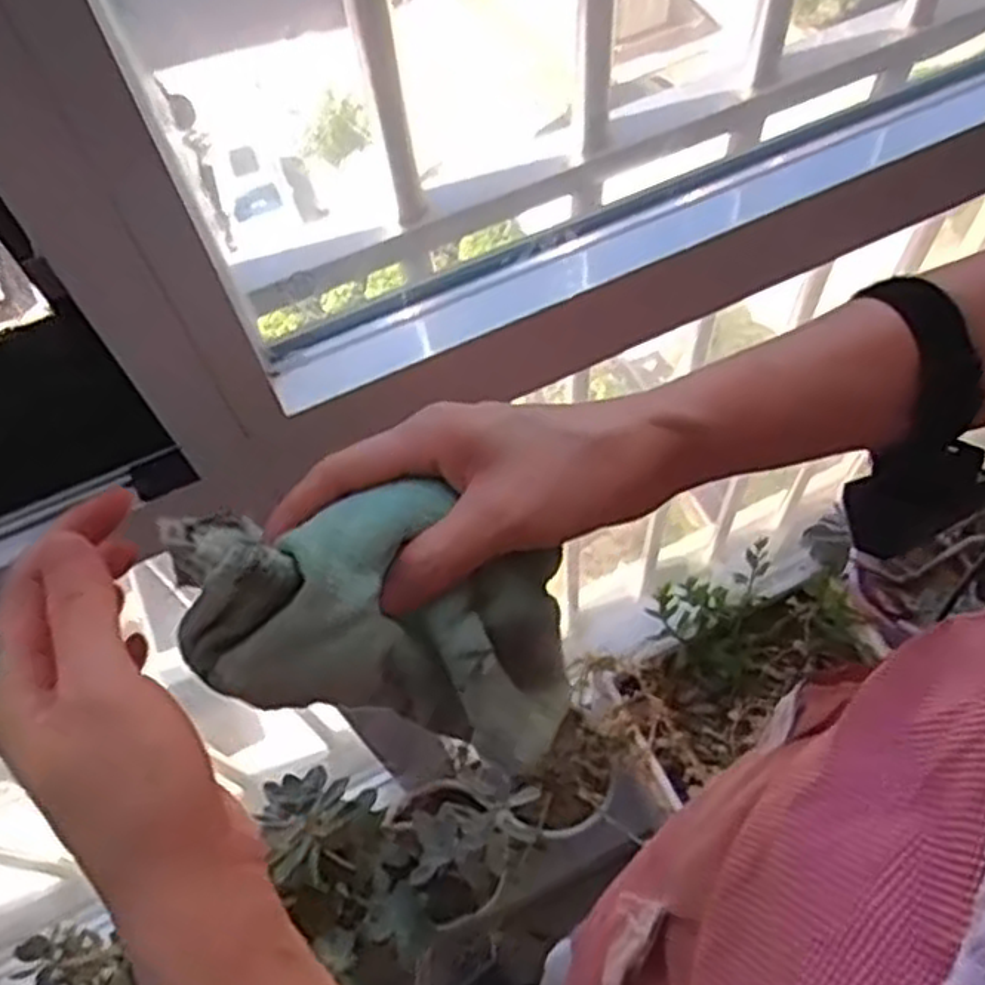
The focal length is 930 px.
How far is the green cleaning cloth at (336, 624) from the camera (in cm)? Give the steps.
Edges: (164, 546), (563, 650)
True size ~ 16.1 cm
Size in pixels = sqrt((563 - 164)**2 + (650 - 546)**2) = 412 px
Depth = focal length * true size / size in pixels = 930 * 16.1 / 412 = 36.3 cm
